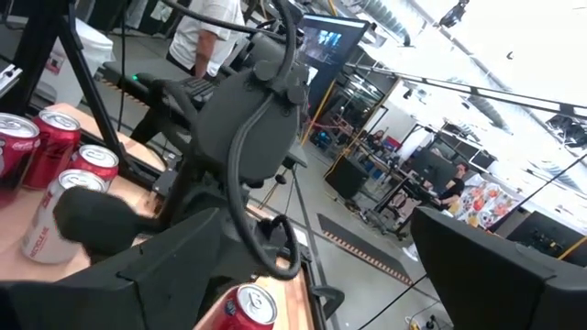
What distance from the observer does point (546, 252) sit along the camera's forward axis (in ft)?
7.23

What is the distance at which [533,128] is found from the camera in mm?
4581

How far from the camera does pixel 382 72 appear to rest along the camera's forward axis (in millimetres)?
5101

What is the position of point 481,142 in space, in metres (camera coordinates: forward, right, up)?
(4.877, 3.162, 0.406)

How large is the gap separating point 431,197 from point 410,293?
1.62m

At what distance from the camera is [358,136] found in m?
5.26

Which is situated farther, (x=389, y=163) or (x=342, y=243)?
(x=389, y=163)

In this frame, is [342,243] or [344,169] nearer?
[342,243]

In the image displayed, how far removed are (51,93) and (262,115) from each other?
2.55m

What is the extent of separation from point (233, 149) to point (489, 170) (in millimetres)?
5696

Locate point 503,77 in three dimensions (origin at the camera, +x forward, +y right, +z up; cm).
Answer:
(408.7, 295.0, 124.9)

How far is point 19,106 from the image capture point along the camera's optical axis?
22.41 inches

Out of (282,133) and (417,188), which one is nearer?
(282,133)

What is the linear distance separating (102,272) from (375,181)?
17.654ft

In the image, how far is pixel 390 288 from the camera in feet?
10.21

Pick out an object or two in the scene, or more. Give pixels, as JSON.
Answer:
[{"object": "person", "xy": [206, 27]}]

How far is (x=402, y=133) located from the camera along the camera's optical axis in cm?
519.5

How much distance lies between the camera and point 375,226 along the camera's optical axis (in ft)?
15.13
